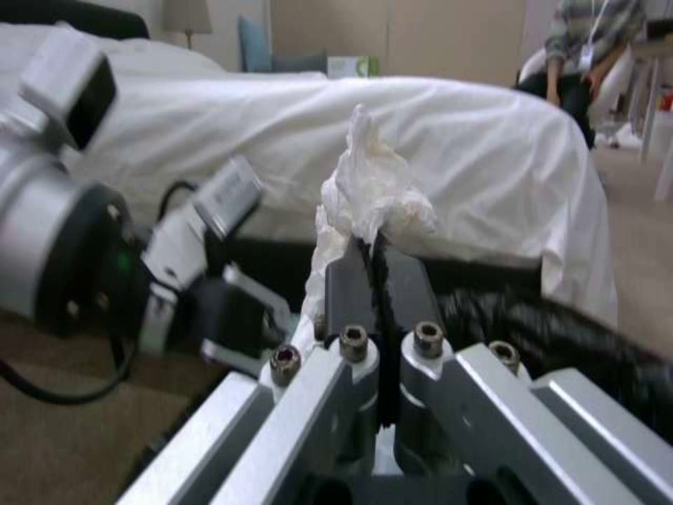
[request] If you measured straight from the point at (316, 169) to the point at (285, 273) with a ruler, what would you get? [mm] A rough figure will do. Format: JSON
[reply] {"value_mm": 187}
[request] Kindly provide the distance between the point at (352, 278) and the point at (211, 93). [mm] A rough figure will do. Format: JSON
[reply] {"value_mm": 653}
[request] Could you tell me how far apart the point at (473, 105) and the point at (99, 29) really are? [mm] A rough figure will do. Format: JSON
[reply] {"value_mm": 2076}
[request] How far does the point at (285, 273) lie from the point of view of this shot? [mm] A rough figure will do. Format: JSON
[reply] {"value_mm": 718}
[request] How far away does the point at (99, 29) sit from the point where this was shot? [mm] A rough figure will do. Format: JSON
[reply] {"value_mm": 1829}
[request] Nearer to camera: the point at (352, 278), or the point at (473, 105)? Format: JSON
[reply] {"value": "point at (352, 278)"}
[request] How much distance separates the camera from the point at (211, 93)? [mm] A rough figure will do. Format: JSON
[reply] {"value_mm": 669}
